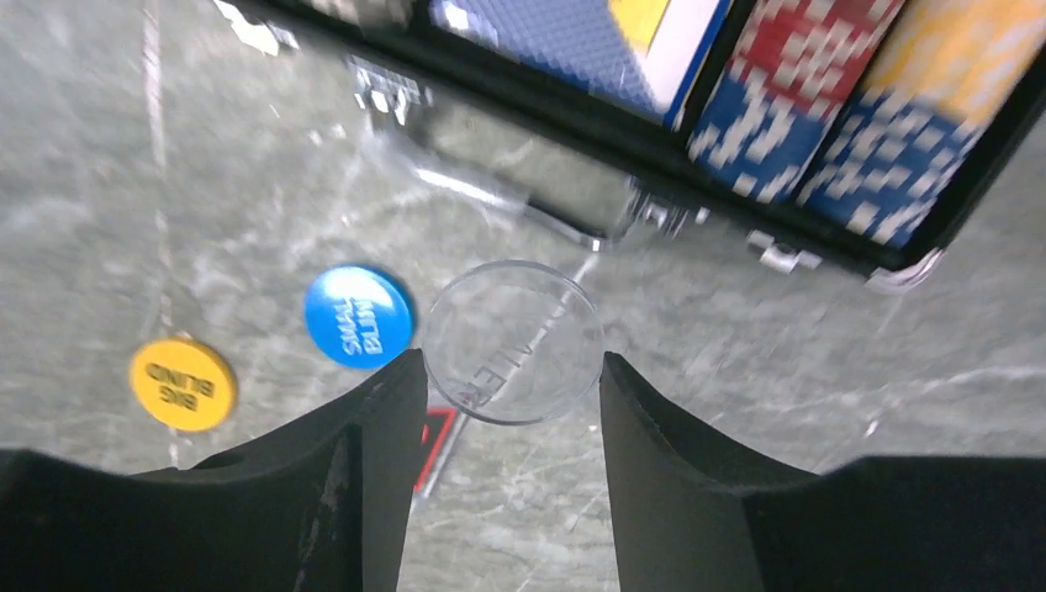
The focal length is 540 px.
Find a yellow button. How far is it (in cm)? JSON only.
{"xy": [183, 381], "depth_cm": 26.0}
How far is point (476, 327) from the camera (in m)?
0.148
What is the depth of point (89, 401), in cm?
27.4
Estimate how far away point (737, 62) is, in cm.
17.1
